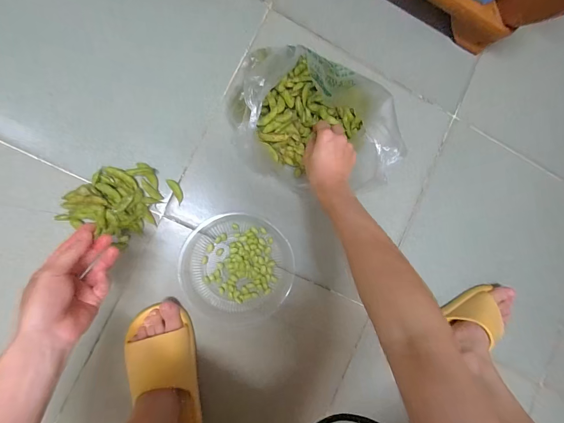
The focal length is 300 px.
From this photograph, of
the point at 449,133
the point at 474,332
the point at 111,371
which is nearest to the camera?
the point at 111,371

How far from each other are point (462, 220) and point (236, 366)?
51.5 centimetres

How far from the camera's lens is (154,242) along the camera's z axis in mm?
493

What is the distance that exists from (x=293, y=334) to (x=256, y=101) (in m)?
0.390

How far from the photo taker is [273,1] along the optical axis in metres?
0.525

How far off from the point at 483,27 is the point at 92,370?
84.1 cm

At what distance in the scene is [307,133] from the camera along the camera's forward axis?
1.638 ft

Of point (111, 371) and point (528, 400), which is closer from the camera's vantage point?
point (111, 371)

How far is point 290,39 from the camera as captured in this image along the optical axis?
1.780 ft

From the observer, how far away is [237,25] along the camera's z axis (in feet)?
1.719

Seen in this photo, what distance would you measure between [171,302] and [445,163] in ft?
1.823

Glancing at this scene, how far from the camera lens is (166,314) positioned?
468 millimetres

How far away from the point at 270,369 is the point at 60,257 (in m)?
0.366

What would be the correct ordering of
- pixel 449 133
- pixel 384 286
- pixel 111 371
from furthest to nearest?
1. pixel 449 133
2. pixel 111 371
3. pixel 384 286

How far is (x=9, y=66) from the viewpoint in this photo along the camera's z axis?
47.1cm

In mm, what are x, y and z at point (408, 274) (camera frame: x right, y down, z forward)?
(126, 63, 303)

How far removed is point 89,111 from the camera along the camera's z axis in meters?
0.487

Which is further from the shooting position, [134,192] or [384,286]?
[134,192]

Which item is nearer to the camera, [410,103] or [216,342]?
[216,342]

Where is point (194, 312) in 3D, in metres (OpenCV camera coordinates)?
(-0.145, 0.167, 0.501)

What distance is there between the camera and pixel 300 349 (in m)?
0.531

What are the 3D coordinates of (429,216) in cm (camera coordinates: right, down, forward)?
(28.7, 0.9, 59.2)

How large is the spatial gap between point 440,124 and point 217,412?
64.5cm
